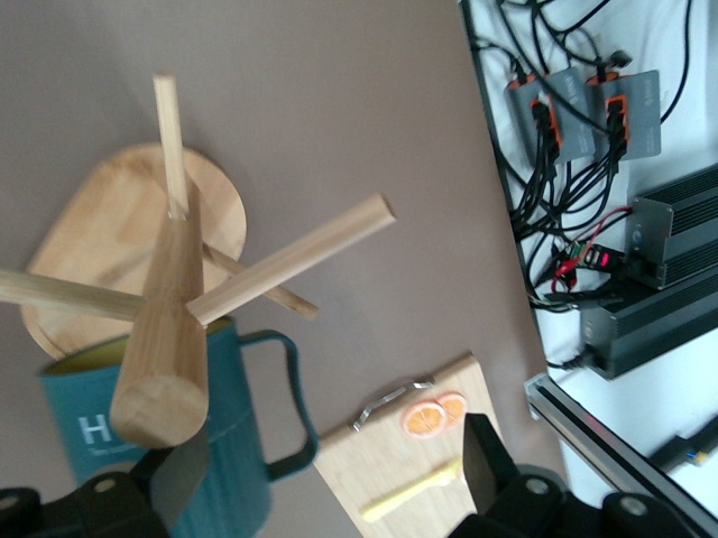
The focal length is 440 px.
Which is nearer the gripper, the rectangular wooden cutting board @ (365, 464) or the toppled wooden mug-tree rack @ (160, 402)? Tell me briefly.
Looks like the toppled wooden mug-tree rack.
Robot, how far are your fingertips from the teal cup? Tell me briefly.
Roughly 5.3 cm.
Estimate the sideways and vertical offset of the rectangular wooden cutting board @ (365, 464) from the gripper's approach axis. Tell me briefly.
Shift 1.3 cm right and 21.2 cm down.
